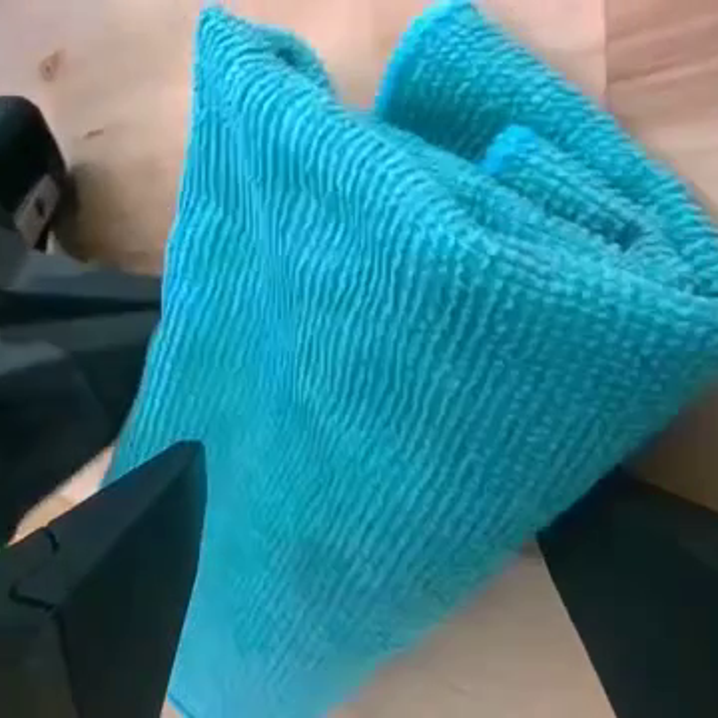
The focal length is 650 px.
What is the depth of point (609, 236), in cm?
8.3
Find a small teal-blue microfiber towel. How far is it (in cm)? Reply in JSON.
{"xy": [461, 296], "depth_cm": 7.5}
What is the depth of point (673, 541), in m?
0.073
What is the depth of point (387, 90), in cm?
10.2
